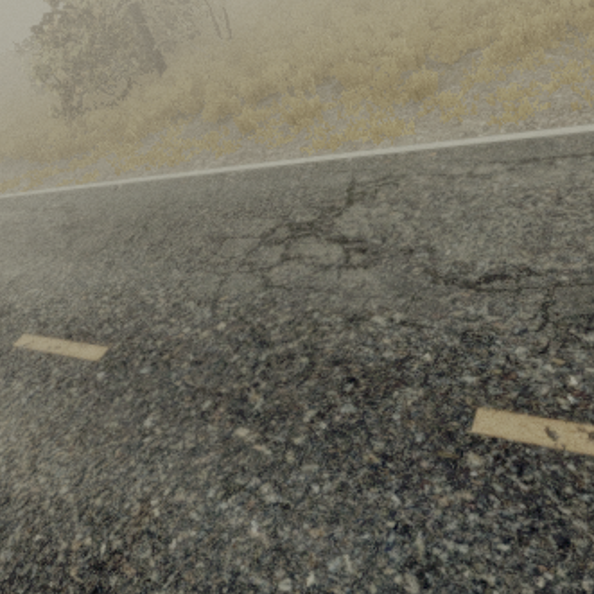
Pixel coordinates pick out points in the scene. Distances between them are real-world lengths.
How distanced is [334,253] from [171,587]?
2988mm

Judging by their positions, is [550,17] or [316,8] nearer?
[550,17]

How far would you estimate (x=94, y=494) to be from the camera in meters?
4.25

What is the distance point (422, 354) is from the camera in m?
4.09

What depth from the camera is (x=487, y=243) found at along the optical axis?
4741mm

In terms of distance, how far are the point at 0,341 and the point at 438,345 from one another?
16.2ft

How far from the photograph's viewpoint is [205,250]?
6.39m

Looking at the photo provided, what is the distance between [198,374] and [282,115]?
596cm

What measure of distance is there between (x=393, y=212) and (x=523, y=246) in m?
1.40

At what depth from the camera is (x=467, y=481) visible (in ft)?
10.9

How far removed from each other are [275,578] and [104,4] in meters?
17.1

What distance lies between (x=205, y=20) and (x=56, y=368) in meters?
10.6

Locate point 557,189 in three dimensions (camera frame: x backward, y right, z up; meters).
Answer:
(-4.98, 2.23, 0.96)

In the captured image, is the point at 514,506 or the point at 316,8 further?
the point at 316,8

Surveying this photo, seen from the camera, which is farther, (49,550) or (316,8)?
(316,8)

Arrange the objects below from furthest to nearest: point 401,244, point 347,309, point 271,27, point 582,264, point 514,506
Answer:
point 271,27
point 401,244
point 347,309
point 582,264
point 514,506

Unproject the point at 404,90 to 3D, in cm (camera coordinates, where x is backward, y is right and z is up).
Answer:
(-847, 163, 317)

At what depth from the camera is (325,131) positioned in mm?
8343

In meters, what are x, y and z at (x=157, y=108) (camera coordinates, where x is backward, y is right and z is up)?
(-12.06, -3.11, 4.19)

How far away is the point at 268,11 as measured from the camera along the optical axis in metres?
16.9

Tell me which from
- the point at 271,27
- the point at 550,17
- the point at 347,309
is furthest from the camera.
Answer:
the point at 271,27

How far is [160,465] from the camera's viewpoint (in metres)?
4.21

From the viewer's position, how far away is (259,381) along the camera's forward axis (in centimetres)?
446
